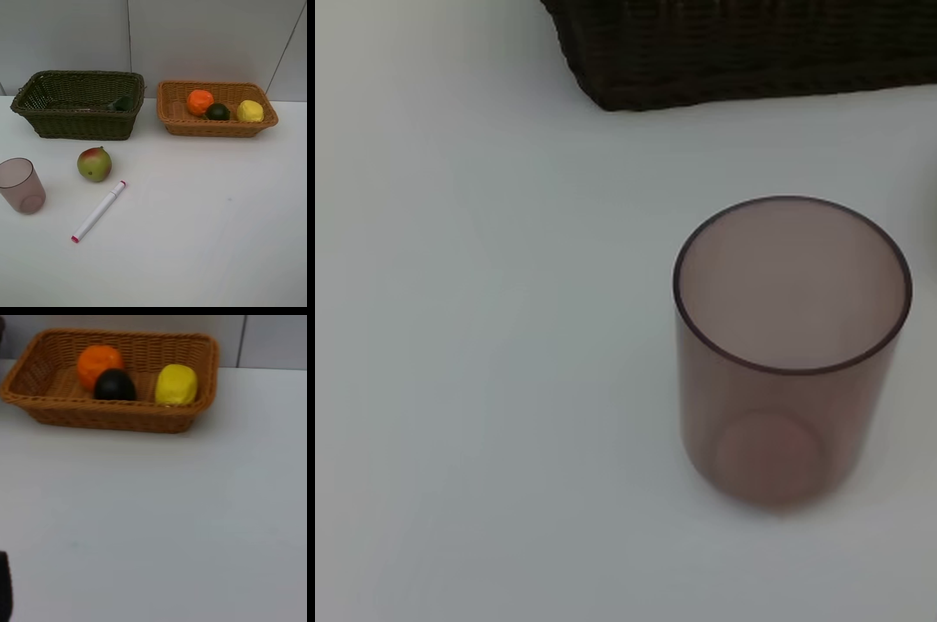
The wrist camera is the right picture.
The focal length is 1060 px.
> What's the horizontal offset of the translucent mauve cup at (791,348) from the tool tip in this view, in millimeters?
right 78
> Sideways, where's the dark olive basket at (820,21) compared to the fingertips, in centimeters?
right 10.8
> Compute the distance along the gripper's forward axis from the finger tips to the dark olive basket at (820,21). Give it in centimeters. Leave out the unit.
37.8
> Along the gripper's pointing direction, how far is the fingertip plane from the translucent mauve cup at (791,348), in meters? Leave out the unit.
0.247
